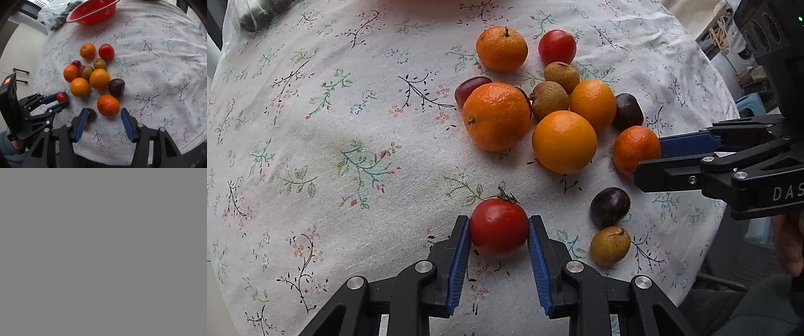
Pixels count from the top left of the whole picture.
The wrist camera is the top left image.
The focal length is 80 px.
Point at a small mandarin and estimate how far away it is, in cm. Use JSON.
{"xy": [108, 105], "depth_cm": 11.7}
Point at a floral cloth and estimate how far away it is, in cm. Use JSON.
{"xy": [161, 64], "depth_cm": 11.4}
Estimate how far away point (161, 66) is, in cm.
11.4
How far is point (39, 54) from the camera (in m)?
0.327
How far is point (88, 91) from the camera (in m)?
0.149
